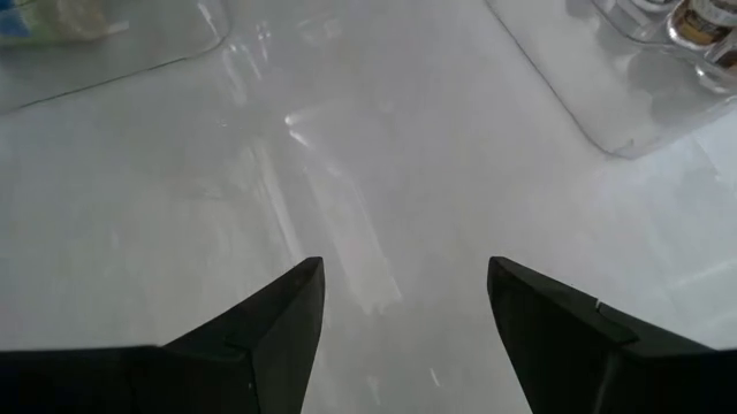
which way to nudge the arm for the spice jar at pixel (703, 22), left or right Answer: right
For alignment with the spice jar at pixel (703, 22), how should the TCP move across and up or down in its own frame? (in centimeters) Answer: right 22.0 cm / up 8.7 cm
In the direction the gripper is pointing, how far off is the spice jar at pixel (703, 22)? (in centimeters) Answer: 19.6 cm
